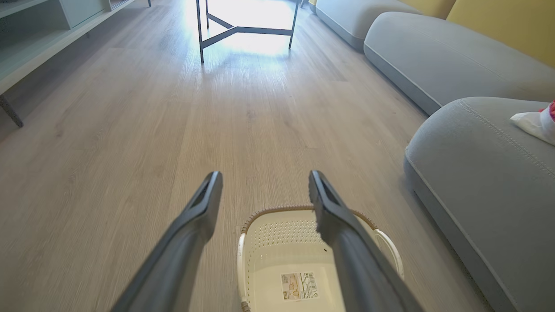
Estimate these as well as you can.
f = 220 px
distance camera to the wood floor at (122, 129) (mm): 825
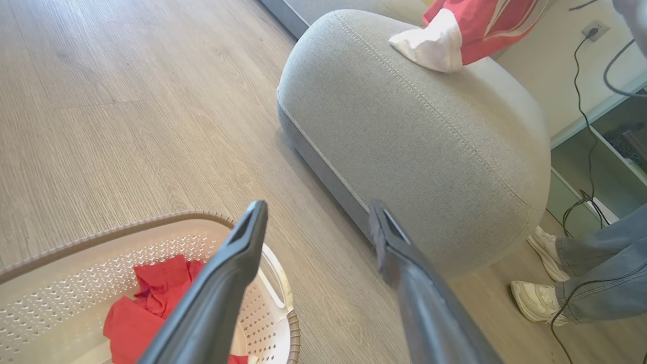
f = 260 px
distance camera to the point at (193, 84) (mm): 672
